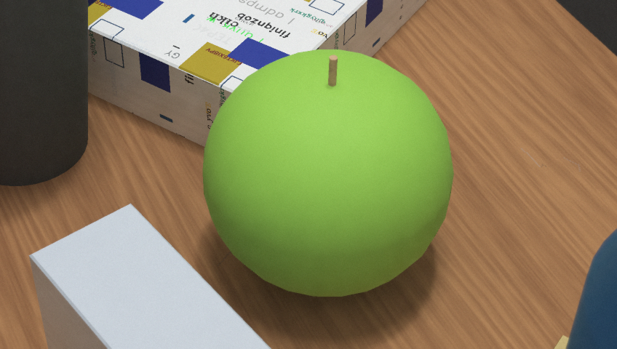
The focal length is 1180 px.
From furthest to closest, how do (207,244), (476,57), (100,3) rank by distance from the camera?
1. (476,57)
2. (100,3)
3. (207,244)

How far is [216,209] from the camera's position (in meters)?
0.370

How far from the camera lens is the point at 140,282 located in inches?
13.26

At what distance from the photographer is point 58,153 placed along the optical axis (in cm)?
42.7

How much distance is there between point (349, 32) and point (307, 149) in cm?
12.3

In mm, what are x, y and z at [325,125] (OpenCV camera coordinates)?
(5, -15, 350)

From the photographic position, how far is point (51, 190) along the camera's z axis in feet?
1.411

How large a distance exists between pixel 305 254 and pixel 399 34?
0.571ft

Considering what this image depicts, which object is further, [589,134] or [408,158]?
[589,134]

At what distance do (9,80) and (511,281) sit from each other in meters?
0.182

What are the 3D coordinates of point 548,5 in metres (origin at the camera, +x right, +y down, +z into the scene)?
(0.106, -0.074, 0.520)

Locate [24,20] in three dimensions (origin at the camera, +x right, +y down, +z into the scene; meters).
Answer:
(-0.090, -0.049, 0.375)

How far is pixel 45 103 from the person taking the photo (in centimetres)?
40.6

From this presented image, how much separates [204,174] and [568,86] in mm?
178

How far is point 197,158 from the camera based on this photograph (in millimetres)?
444

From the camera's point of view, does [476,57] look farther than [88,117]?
Yes

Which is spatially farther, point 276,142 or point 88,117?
point 88,117

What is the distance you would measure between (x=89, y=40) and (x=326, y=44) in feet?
0.295

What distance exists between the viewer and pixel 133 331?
0.324m

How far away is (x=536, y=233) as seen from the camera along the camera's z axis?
0.421 metres

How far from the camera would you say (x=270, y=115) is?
356 millimetres

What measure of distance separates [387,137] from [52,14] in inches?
4.60

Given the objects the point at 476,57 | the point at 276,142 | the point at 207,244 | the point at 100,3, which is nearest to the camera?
the point at 276,142
